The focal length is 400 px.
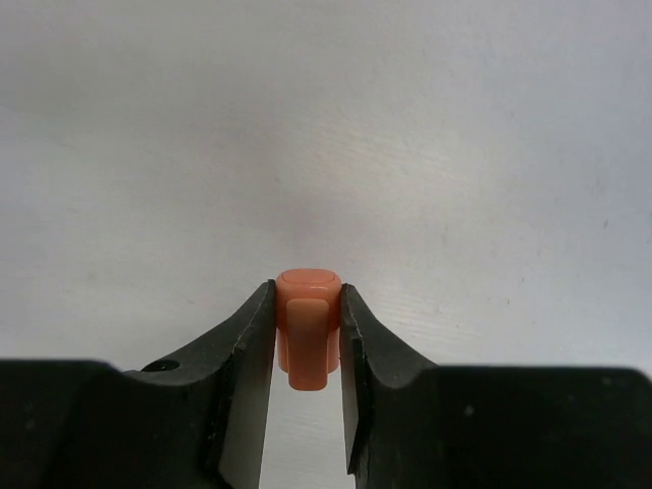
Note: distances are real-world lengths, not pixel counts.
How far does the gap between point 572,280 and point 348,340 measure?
0.24 meters

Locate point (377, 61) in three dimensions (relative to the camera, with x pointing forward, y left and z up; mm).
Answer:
(256, -33, 122)

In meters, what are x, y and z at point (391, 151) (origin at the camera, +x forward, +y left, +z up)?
(0.264, -0.043, 0.066)

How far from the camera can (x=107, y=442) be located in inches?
1.51

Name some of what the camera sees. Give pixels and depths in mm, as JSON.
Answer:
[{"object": "short orange cap", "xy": [307, 326], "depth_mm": 136}]

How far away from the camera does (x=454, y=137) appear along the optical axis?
0.26 meters

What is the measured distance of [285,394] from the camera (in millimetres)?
285

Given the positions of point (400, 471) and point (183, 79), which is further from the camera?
point (183, 79)

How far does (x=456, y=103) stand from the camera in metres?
0.26

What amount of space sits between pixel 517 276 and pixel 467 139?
101 millimetres

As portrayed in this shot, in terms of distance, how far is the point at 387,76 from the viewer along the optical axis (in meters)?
0.26

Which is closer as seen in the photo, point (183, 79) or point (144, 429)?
point (144, 429)

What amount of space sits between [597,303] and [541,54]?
17.4 cm

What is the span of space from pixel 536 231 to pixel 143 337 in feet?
0.93

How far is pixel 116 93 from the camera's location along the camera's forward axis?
0.844ft

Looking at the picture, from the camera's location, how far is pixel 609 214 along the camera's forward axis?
0.886 feet

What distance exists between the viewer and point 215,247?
0.889 ft

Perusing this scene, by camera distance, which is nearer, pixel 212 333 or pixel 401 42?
pixel 212 333
